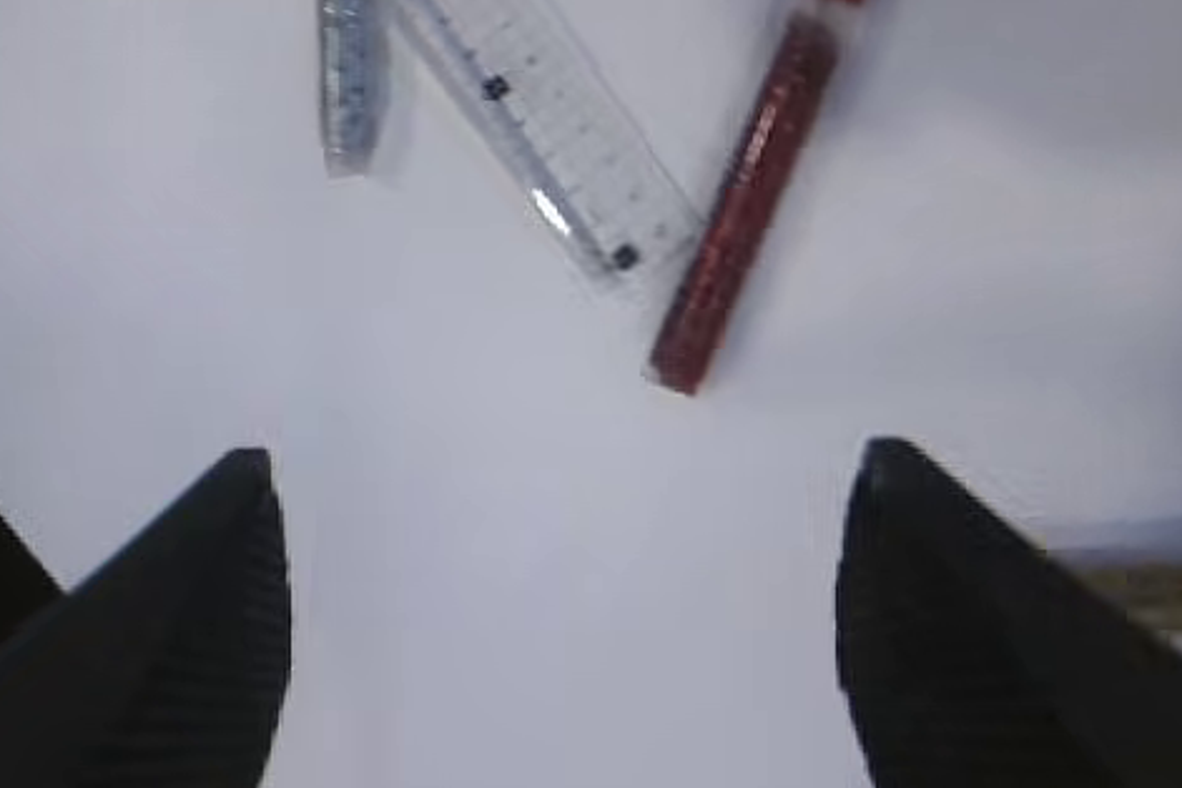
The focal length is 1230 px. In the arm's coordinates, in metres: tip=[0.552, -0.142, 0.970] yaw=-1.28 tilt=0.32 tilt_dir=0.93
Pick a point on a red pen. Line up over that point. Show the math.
Red pen: pixel (766, 156)
Where the gripper would land: (688, 201)
Gap right in the image ≈ 0.018 m
Gap up in the image ≈ 0.012 m
Image right, in the arm's axes = (cos(yaw), sin(yaw)) = (cos(-1.28), sin(-1.28)) = (0.287, -0.958)
Image up, in the arm's axes = (-sin(yaw), cos(yaw)) = (0.958, 0.287)
Move = gap right × image right + gap up × image up = 0.018 × (0.287, -0.958) + 0.012 × (0.958, 0.287) = (0.017, -0.014) m
New position = tip + move = (0.552, -0.142) + (0.017, -0.014) = (0.569, -0.156) m
Length of the move = √(0.017² + (-0.014)²) = 0.022 m
Lined up already (within 0.02 m)? 0.022 ≥ 0.02, so no
